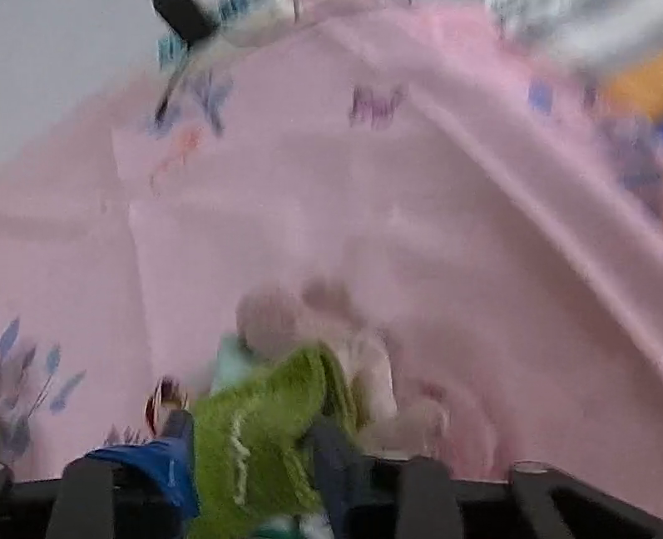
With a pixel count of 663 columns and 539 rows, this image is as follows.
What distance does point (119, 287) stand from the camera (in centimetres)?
45.4

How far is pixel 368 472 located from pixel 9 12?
703mm

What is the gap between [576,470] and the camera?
0.241m

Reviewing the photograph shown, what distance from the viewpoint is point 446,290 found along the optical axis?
1.072 ft

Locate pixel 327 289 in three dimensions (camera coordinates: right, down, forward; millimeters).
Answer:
(-2, 12, 362)

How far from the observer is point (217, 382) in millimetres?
303

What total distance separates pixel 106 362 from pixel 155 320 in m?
0.047

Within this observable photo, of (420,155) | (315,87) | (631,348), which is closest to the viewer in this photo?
(631,348)

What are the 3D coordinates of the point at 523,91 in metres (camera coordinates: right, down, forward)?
(0.175, -0.158, 0.523)

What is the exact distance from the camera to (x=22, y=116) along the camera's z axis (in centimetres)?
68.5

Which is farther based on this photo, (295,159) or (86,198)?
(86,198)

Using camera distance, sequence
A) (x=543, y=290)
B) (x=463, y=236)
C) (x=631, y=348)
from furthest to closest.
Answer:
(x=463, y=236)
(x=543, y=290)
(x=631, y=348)

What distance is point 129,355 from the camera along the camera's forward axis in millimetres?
404

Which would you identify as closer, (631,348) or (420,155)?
(631,348)

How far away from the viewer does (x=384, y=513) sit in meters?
0.096

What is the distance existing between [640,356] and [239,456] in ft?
0.615

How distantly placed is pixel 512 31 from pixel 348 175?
304 millimetres

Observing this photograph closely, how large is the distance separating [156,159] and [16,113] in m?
0.283

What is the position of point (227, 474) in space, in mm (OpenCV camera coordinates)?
(-30, 61, 175)

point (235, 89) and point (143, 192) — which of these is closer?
point (143, 192)

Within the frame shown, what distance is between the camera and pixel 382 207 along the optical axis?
15.07 inches

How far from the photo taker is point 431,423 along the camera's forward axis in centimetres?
19.6
